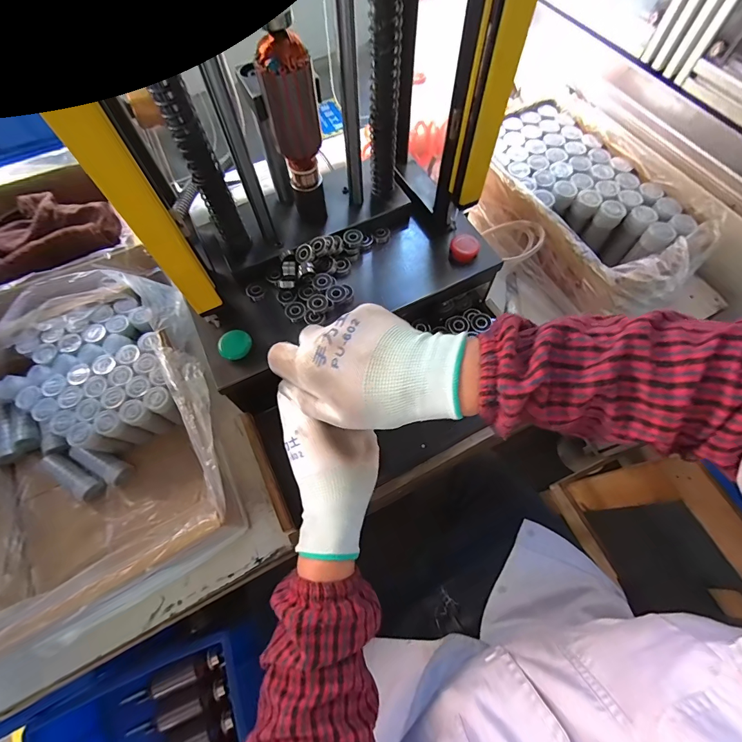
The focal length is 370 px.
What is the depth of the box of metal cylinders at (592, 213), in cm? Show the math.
Opposite edges: (468, 219), (716, 219)
True size: about 40.3 cm
Apparent size = 716 - 468 = 248 px
Depth = focal length * true size / apparent size = 370 * 40.3 / 248 = 60.1 cm
